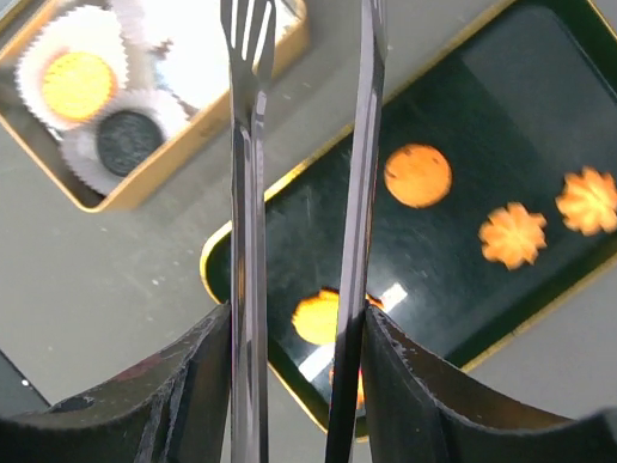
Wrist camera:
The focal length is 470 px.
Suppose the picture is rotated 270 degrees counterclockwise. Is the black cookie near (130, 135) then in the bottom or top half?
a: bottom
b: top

b

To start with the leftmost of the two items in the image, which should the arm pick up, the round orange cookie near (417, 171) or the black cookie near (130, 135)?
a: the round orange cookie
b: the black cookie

b

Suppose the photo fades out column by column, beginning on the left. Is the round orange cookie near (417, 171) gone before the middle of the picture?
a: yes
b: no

b

